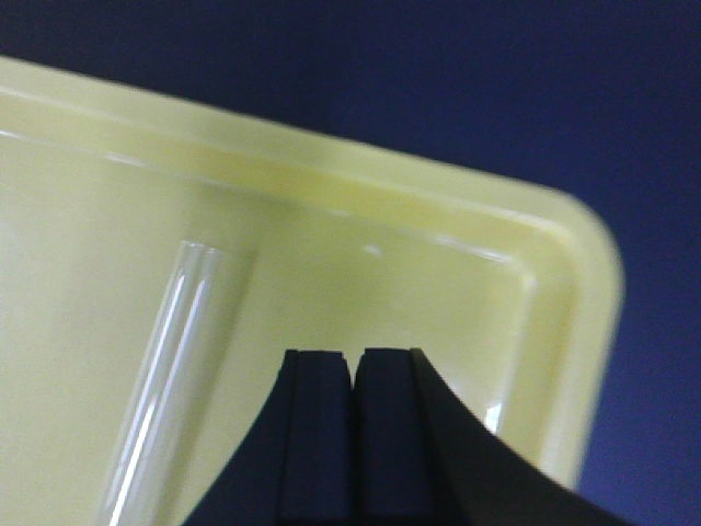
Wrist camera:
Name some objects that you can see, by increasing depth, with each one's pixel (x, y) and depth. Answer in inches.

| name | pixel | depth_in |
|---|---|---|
| yellow plastic tray | [512, 289] | 9.3 |
| clear plastic tube | [156, 415] | 9.5 |

